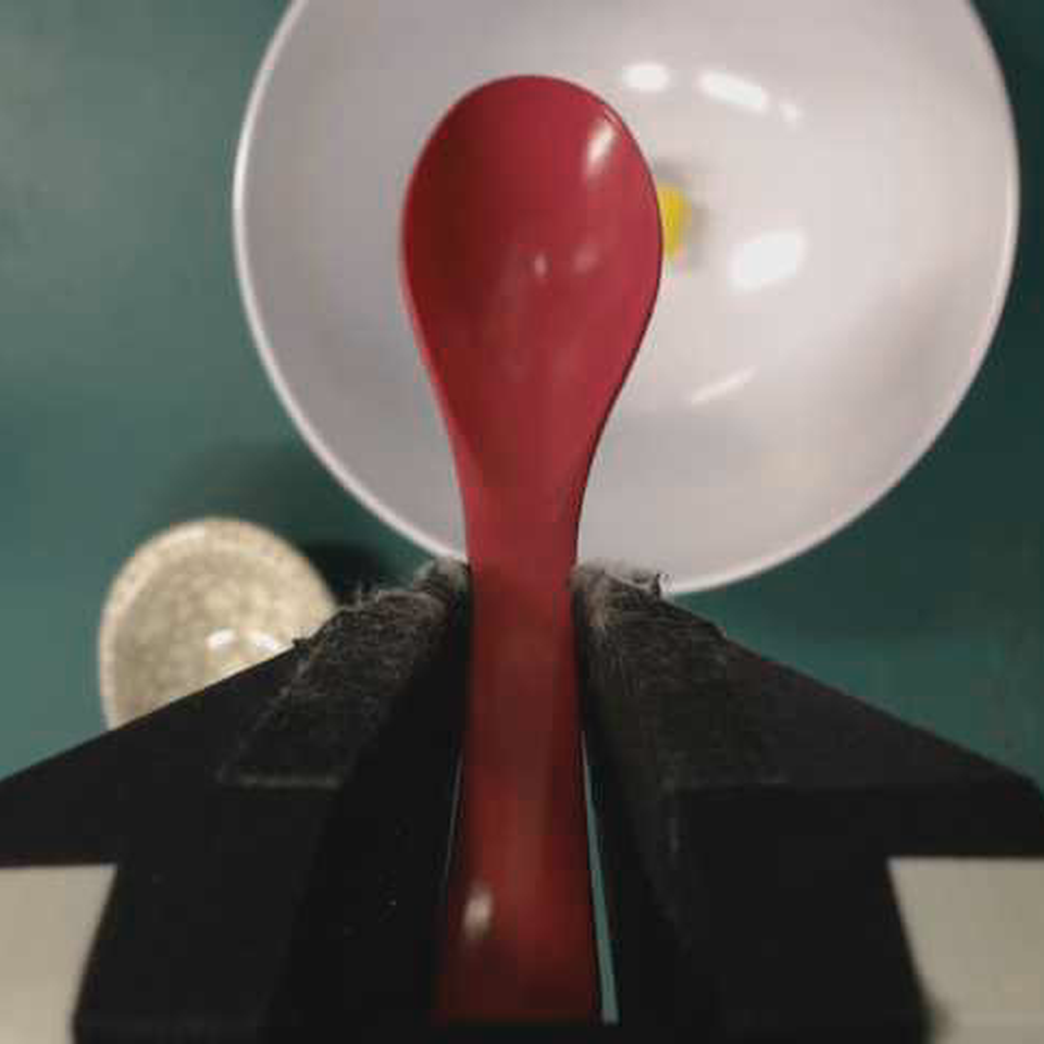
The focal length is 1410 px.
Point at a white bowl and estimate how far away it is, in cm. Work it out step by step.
Location: (216, 597)
Edge pixels: (98, 648), (302, 555)
Size in pixels = sqrt((302 - 98)**2 + (648 - 555)**2) = 224 px
Real size ~ 5.7 cm
Distance from the camera = focal length * real size / size in pixels = 1410 * 5.7 / 224 = 35.9 cm
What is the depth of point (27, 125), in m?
0.36
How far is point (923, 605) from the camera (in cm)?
34.2
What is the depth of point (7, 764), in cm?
38.2
